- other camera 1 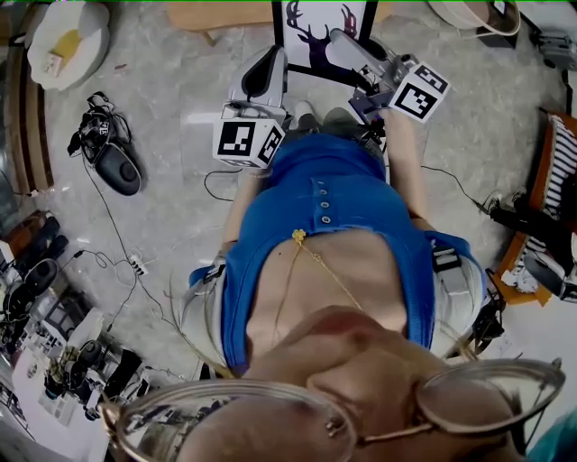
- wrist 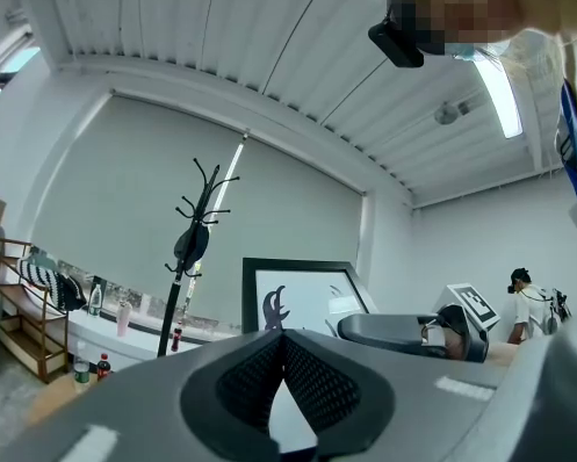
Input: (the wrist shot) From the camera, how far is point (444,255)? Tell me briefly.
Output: About 1.82 metres from the camera.
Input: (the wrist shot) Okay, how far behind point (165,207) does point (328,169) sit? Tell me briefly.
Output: Something like 0.63 metres.
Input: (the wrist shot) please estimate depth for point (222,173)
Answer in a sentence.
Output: It's roughly 1.27 metres from the lens.
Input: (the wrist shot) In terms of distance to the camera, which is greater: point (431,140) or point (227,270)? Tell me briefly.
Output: Probably point (431,140).
